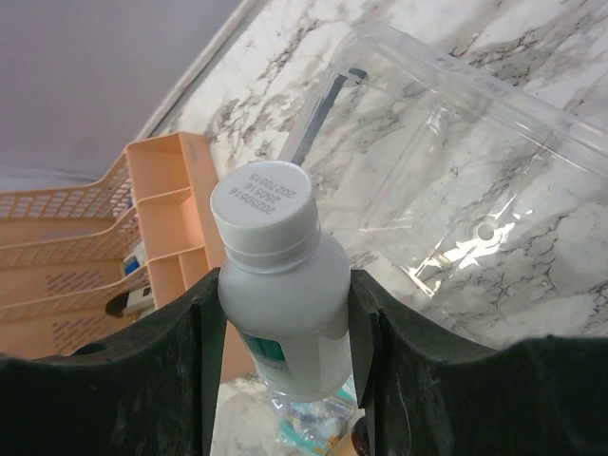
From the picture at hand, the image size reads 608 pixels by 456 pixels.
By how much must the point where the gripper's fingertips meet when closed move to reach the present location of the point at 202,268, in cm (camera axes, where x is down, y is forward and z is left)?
(3.1, 32.5, 12.4)

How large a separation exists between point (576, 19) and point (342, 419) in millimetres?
375

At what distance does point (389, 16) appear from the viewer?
1.089ft

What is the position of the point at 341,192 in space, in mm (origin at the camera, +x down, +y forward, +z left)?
(-37, 372, -35)

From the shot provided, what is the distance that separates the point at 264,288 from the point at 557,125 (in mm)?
242

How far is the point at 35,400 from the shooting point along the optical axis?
1.67 inches

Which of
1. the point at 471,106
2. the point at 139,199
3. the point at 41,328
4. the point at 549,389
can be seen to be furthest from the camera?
the point at 41,328

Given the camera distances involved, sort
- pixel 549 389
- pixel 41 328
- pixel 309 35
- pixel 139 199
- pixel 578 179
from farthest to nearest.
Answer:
pixel 41 328 > pixel 139 199 > pixel 309 35 > pixel 578 179 > pixel 549 389

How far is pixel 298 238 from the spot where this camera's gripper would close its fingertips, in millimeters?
41

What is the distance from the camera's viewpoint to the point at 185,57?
21.19 inches

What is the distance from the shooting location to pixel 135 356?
0.220 feet

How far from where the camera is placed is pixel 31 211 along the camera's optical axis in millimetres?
583

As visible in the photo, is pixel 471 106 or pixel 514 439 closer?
pixel 514 439

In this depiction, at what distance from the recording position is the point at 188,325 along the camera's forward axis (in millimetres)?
93

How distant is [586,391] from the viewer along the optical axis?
32mm

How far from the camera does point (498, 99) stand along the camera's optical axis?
27.4cm

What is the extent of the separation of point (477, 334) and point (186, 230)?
15.10 inches

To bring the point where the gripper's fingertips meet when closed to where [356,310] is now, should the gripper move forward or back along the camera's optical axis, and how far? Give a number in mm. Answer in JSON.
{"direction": "back", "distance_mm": 34}

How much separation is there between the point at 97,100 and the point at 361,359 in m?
0.614

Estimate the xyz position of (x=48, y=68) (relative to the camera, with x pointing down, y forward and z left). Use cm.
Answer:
(-21.1, 48.5, 33.7)

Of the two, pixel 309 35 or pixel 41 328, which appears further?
pixel 41 328

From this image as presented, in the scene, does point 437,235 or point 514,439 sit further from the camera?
point 437,235

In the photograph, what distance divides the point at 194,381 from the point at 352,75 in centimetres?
20.8

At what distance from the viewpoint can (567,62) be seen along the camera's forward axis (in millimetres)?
245

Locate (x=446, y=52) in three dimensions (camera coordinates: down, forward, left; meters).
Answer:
(-0.143, 0.299, -0.113)

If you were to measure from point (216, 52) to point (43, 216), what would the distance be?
391 millimetres

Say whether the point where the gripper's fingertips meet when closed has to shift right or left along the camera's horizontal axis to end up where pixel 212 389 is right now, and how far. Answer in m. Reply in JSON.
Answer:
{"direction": "left", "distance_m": 0.021}
